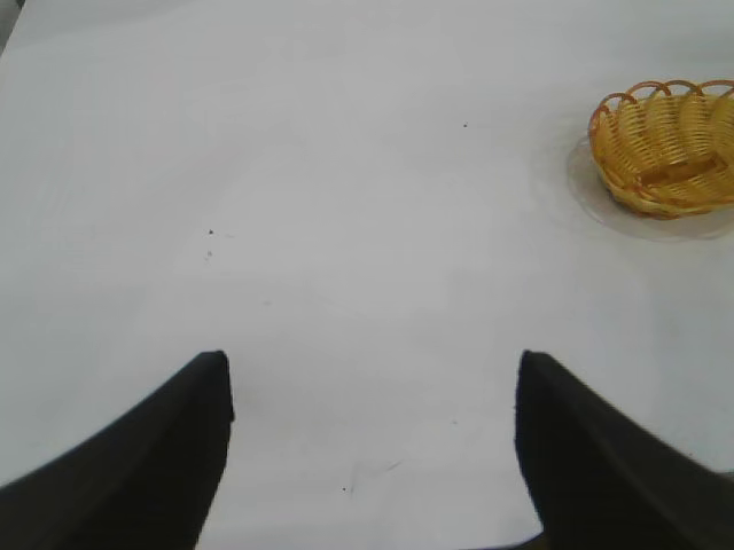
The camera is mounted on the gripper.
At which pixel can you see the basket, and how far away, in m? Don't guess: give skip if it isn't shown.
(666, 148), 0.452 metres
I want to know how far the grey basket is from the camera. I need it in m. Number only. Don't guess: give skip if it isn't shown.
skip
